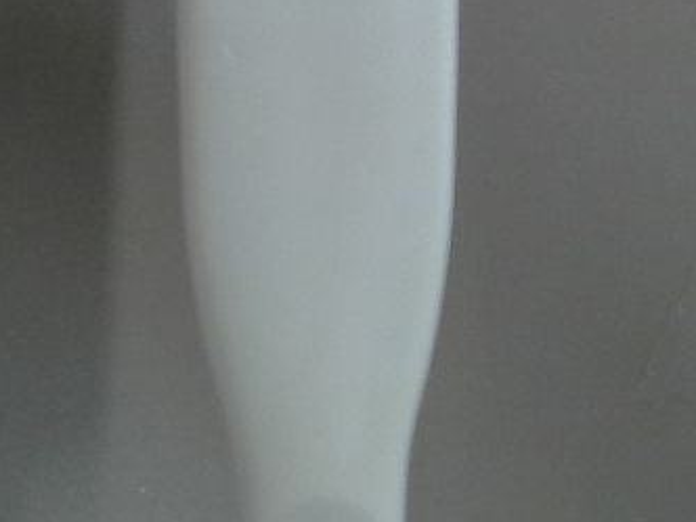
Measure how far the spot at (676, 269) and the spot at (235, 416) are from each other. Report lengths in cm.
28.0cm
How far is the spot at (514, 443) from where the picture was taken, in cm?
34.6cm
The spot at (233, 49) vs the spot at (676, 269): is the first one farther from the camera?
no
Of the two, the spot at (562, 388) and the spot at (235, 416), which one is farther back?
the spot at (562, 388)
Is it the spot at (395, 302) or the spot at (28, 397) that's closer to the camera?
the spot at (395, 302)
